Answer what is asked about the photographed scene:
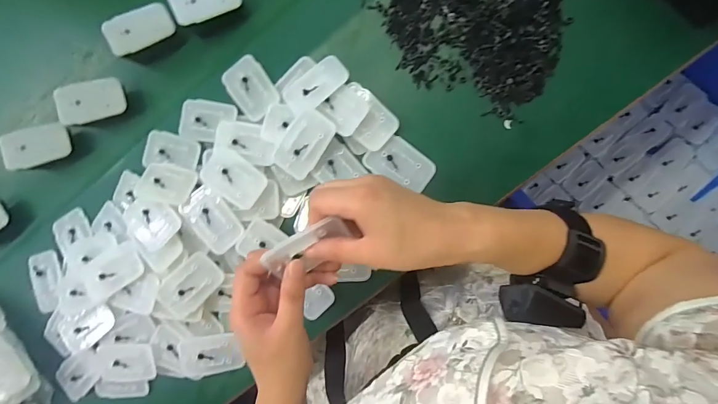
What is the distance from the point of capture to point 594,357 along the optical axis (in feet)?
0.654

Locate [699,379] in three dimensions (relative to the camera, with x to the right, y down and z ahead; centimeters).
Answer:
(14.6, 7.6, 15.9)

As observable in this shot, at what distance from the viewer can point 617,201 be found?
24.79 inches

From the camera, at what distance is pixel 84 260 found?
412 millimetres

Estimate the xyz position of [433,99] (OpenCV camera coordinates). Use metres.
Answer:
(0.077, -0.107, 0.385)

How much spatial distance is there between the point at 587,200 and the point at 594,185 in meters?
0.027

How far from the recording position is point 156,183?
1.316 ft

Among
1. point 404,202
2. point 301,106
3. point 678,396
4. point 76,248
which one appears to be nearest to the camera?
point 678,396

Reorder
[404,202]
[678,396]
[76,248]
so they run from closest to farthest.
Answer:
[678,396] < [404,202] < [76,248]

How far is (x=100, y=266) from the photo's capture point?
0.403 metres

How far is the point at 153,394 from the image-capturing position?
1.385ft

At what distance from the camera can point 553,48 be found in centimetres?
36.2

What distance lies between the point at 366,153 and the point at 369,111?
43 mm

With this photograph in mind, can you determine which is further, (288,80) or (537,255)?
(288,80)

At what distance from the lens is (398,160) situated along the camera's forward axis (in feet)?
1.263

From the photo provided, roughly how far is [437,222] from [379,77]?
20.0cm

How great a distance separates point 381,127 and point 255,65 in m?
0.153

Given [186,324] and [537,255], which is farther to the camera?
[186,324]

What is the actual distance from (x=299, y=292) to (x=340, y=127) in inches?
6.81

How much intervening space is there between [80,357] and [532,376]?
0.478 m

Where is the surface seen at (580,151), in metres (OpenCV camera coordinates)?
(0.382, -0.086, 0.636)

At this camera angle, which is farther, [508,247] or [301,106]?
[301,106]

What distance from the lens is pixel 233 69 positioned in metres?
0.403
